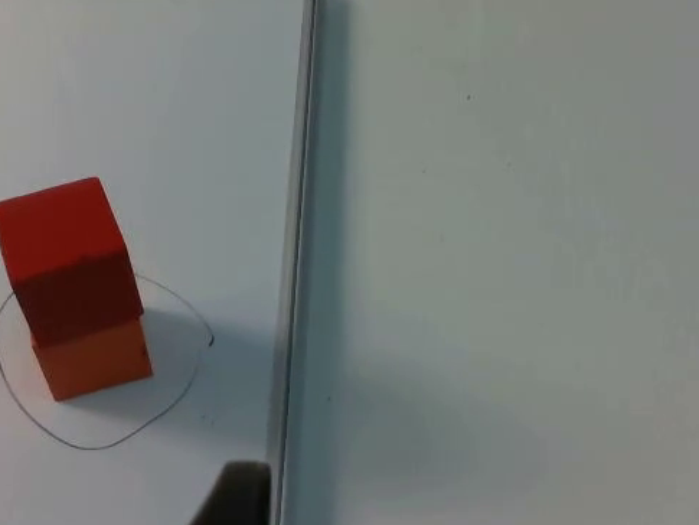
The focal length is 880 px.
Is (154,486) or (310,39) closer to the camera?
(154,486)

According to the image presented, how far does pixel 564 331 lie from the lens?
0.472 meters

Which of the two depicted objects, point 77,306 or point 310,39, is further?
point 310,39

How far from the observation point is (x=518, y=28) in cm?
65.6

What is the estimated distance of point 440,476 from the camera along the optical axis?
0.415 meters

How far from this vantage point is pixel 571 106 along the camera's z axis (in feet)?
1.957

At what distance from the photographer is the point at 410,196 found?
0.541m

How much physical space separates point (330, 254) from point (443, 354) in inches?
3.68

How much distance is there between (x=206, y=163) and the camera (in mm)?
553

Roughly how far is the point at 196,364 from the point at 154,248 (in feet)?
0.287

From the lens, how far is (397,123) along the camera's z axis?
588mm

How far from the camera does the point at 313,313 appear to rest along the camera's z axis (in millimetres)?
481

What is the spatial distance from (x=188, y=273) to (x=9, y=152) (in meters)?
0.164

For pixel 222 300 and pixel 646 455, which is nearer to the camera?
pixel 646 455

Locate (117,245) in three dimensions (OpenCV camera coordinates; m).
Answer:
(-0.099, -0.007, 0.372)

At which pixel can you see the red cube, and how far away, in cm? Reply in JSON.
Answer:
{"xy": [64, 260], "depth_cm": 36.7}

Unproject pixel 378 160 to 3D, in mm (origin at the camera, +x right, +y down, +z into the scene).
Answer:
(18, -65, 563)

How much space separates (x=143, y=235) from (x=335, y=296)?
120mm
